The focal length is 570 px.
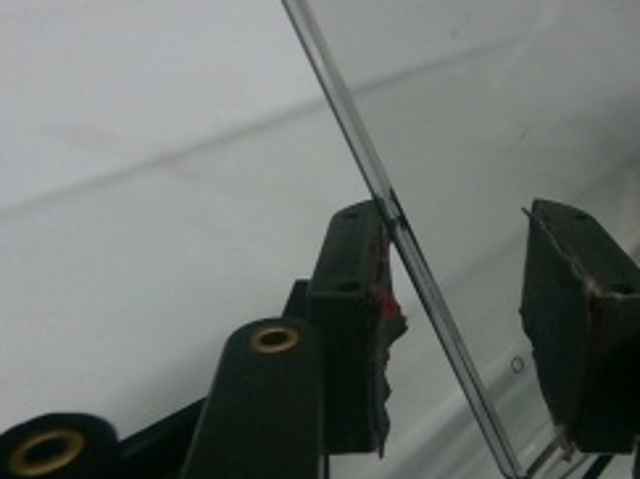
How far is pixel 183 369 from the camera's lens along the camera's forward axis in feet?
0.508

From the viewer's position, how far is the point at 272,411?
2.45 inches

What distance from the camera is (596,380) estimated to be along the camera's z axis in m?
0.074

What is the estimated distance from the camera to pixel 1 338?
15.6 cm

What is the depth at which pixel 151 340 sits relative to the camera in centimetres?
15.9

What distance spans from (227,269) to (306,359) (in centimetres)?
11.0

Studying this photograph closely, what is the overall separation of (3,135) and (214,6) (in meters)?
0.119

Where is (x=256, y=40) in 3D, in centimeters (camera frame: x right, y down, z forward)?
(-2.7, -9.0, 26.3)

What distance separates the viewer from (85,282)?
169 millimetres

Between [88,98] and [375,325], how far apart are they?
18.2cm

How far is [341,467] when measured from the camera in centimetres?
14.1

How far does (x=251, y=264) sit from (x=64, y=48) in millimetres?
130

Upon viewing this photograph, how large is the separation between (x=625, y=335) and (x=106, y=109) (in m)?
0.197

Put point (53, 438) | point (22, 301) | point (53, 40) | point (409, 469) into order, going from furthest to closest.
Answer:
point (53, 40) → point (22, 301) → point (409, 469) → point (53, 438)

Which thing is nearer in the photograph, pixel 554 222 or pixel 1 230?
pixel 554 222

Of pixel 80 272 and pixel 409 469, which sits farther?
pixel 80 272

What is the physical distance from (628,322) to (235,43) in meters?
0.226

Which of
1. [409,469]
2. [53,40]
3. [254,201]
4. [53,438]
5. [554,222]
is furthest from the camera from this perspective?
[53,40]

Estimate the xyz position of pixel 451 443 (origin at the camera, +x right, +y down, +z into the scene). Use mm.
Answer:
(35, 54, 147)

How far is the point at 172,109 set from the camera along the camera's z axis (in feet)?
0.734

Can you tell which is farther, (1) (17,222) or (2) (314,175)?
(2) (314,175)

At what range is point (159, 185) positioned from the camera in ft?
0.646

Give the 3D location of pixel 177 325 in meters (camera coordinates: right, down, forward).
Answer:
(-0.038, 0.023, 0.163)
